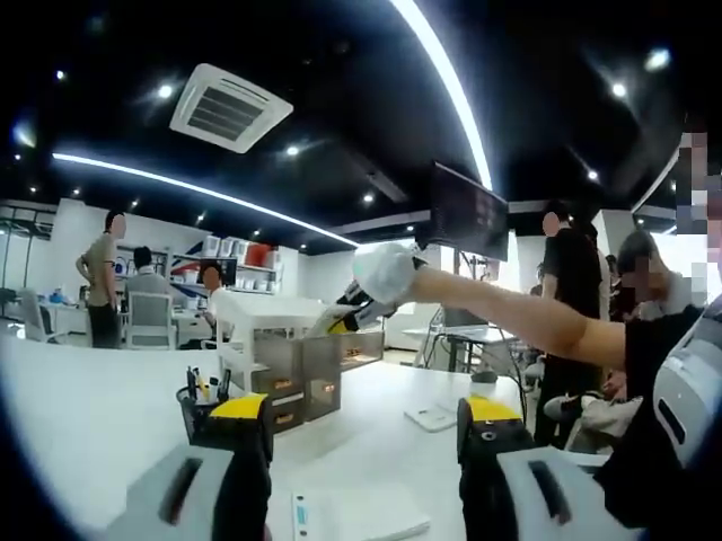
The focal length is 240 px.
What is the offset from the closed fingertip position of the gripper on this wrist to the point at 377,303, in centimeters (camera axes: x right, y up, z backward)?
(2.1, 2.4, -23.4)

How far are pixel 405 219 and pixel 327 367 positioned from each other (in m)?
4.431

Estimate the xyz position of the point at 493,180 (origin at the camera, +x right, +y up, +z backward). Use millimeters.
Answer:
(1877, 1538, -2877)

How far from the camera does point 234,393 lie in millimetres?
365

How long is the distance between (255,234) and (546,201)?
6.024m

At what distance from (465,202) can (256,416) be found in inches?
42.29

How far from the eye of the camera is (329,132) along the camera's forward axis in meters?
2.331

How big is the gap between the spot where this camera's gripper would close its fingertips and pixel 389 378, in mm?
694

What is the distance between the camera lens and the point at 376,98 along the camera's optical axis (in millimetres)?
1794

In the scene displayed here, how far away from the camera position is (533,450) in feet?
0.174

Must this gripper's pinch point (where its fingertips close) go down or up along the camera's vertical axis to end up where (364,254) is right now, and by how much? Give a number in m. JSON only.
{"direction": "up", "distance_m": 0.092}

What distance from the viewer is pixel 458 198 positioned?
92.0 centimetres

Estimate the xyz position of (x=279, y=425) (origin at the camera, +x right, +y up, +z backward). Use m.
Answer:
(-0.151, -0.246, -0.348)

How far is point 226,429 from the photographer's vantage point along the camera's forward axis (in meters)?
0.064

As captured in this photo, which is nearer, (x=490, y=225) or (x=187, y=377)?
(x=187, y=377)

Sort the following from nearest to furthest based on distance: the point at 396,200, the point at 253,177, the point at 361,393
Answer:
1. the point at 361,393
2. the point at 253,177
3. the point at 396,200

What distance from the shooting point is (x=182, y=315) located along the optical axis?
2.085 m

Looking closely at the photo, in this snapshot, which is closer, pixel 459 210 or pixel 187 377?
pixel 187 377

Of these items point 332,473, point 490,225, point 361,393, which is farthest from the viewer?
point 490,225

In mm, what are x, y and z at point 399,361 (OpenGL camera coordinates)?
(612, -1330, -4038)

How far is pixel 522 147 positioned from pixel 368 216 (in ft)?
10.878

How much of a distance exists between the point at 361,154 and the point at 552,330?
3.095 metres

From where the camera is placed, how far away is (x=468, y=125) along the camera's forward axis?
1535 mm

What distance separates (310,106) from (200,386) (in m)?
2.561

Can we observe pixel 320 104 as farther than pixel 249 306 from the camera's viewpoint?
Yes

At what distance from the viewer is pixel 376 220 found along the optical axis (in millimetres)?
4754

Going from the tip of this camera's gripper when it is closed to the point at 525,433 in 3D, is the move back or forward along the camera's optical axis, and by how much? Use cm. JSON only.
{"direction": "back", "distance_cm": 5.9}
